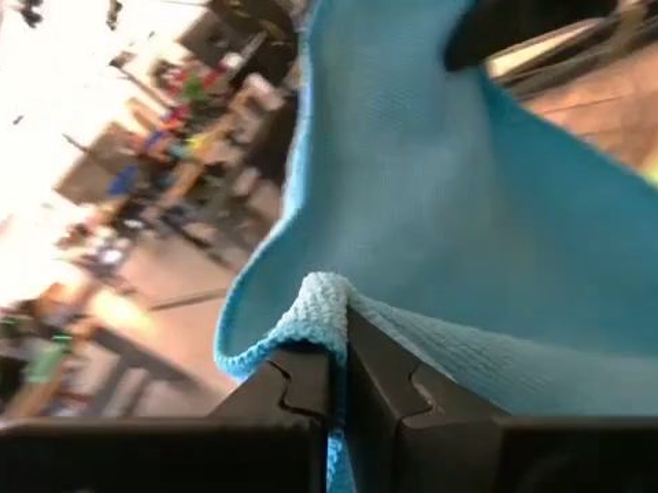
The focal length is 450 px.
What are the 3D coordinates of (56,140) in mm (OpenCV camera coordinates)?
(-2247, -880, 3490)

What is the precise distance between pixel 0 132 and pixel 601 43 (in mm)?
4121

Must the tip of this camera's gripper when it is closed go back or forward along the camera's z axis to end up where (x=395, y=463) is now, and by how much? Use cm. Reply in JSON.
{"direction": "back", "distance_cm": 4.8}

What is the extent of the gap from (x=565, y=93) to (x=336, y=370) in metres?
0.65

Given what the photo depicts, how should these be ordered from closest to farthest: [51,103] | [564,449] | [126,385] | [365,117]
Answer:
[564,449] → [365,117] → [126,385] → [51,103]

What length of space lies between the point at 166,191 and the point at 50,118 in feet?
3.73

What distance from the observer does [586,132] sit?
1.761 feet

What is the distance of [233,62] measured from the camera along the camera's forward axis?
3887 mm

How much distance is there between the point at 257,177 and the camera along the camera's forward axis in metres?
3.59

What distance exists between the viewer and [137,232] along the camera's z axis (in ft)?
12.17

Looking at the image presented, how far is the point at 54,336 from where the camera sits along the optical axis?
9.313 ft

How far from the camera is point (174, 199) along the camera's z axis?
11.409 feet

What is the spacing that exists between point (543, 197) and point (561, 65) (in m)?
0.57

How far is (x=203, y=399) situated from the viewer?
9.311 ft

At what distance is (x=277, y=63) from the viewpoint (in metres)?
3.99

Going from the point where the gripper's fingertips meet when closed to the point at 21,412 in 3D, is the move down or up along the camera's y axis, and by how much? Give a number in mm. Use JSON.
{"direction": "down", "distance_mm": 908}

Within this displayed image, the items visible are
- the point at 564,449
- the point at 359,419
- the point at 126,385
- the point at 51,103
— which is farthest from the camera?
the point at 51,103

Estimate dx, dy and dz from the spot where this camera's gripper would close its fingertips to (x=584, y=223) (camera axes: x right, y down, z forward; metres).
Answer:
(0.090, -0.028, 0.056)

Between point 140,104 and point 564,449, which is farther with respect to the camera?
point 140,104

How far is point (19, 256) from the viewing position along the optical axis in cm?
340.4

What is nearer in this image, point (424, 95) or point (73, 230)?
point (424, 95)

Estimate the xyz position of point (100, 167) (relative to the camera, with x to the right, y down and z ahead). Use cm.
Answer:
(-192.9, -66.8, 360.8)

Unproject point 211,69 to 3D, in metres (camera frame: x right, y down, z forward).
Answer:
(-1.035, -1.564, 3.843)

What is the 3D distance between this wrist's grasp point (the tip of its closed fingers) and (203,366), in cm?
321.8

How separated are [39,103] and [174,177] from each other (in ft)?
4.06

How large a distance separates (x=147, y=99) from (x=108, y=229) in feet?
3.82

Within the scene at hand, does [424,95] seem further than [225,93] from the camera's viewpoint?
No
